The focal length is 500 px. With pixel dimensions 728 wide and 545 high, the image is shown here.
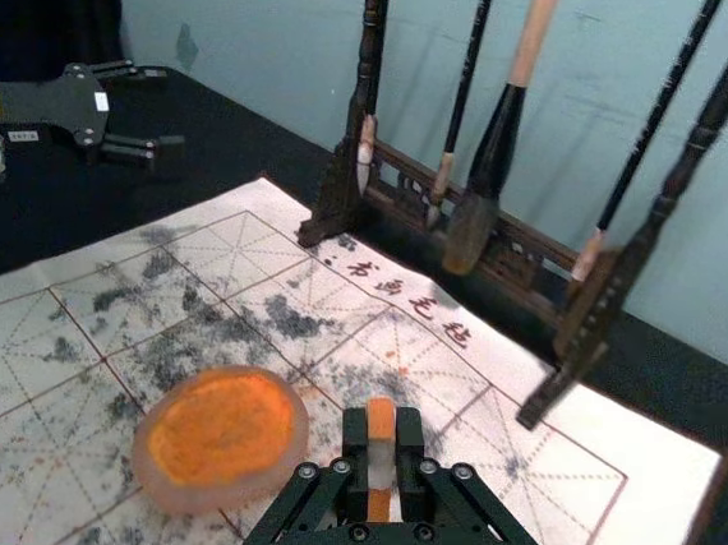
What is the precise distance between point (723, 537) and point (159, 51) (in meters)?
0.946

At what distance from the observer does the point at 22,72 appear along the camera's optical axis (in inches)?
32.89

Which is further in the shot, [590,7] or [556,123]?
[556,123]

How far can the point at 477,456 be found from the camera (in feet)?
1.043

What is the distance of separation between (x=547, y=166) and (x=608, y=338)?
0.523 ft

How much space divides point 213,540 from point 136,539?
41 millimetres

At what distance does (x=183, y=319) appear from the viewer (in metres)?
0.390

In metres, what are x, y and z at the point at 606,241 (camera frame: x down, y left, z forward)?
(-0.027, -0.212, 0.442)

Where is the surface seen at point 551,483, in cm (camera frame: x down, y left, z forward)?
(13.1, -11.6, 31.5)

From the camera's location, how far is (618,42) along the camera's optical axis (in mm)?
378

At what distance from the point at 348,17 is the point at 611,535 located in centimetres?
52.8

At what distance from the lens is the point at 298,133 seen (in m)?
0.671

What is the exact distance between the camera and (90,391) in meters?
0.332

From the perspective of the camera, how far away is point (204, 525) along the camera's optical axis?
276mm

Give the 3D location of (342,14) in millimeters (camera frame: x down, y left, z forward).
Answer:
(-287, 23, 550)

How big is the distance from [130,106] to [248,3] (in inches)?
8.60

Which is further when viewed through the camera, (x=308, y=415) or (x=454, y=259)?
(x=454, y=259)

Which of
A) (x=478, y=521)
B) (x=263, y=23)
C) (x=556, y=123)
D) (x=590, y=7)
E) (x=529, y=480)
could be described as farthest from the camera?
(x=263, y=23)

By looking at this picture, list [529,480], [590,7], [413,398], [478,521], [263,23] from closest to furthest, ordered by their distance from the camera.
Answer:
[478,521], [529,480], [413,398], [590,7], [263,23]

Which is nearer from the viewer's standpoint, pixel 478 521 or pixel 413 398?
pixel 478 521

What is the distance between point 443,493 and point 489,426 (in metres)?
0.227

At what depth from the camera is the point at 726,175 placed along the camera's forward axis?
363 millimetres

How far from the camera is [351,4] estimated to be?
0.536 m
